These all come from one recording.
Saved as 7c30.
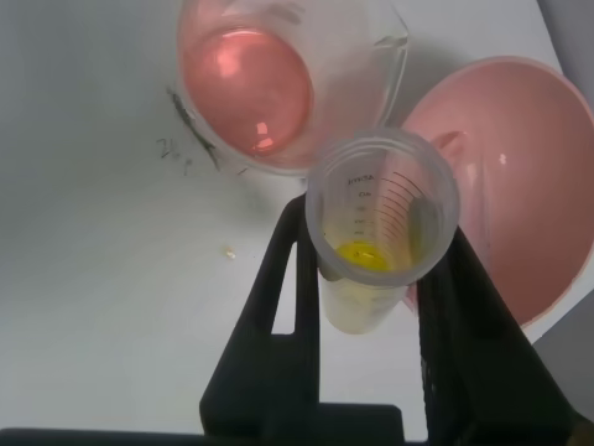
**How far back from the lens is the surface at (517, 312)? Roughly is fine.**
0.23 m

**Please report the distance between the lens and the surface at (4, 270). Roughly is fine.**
0.22 m

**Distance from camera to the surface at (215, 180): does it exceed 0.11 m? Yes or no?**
yes

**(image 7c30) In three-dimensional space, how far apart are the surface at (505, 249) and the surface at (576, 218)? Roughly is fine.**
0.05 m

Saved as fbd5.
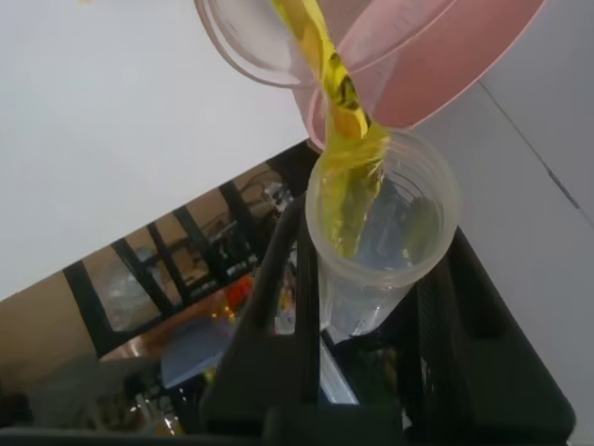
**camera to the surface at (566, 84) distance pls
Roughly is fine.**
0.31 m

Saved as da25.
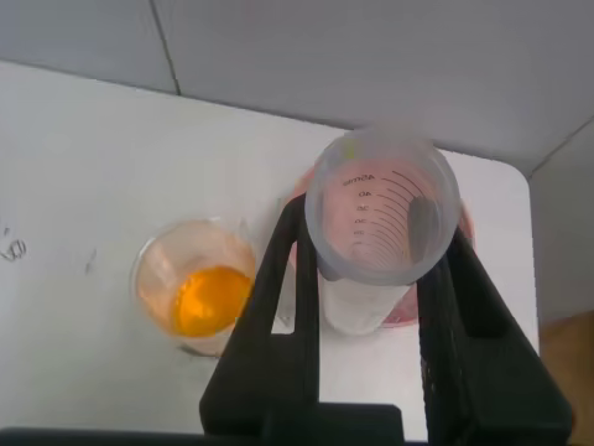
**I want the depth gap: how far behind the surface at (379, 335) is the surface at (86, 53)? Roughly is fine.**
0.07 m

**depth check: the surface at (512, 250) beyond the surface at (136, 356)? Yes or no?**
yes

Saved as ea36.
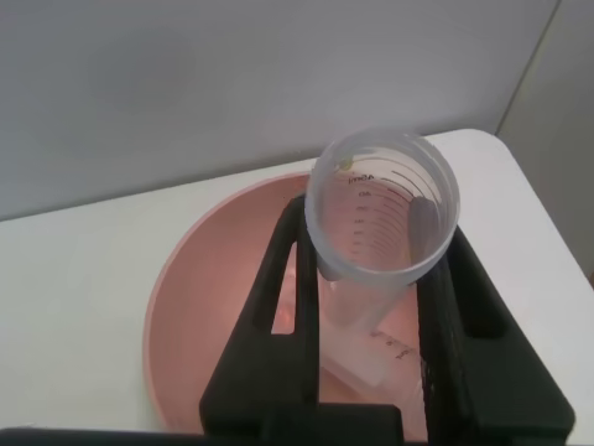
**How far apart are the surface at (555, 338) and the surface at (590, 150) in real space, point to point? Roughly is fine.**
0.27 m

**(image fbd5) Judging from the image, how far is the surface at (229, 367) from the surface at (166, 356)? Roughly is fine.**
0.91 m

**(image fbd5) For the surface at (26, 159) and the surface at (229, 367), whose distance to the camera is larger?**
the surface at (26, 159)

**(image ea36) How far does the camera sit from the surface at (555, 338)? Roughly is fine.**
0.22 m

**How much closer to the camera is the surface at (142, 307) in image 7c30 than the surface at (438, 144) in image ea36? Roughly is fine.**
0.06 m

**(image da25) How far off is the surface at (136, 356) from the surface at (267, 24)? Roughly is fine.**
0.29 m

